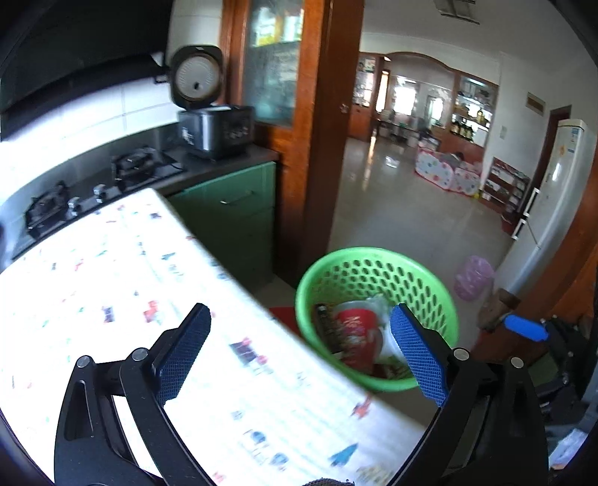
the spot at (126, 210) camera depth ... 44.2 cm
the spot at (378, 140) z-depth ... 488.6 cm
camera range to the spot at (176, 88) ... 68.1 cm
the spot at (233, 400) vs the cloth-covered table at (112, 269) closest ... the spot at (233, 400)
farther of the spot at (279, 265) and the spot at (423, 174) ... the spot at (423, 174)
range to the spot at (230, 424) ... 16.1 cm
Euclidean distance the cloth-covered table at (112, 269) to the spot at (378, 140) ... 563.4 cm
